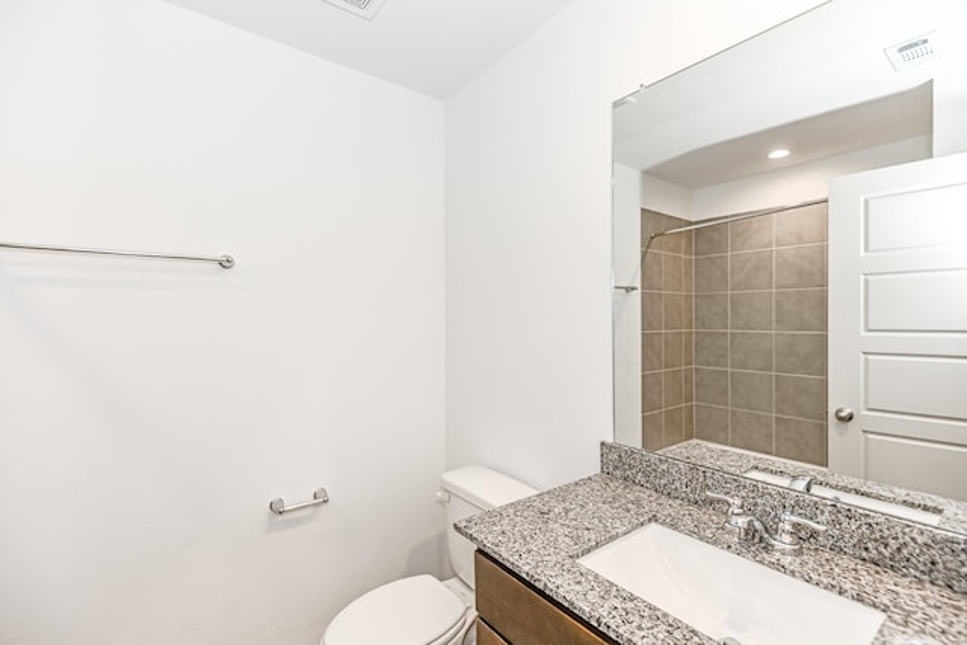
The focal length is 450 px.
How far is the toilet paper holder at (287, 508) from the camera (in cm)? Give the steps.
Edges: (269, 509), (328, 495)
True span ≈ 21.0 cm
Apparent span = √((328 - 269)² + (509 - 495)²) = 61 px
Distance = focal length · true span / apparent span = 450 · 21.0 / 61 = 154.9 cm
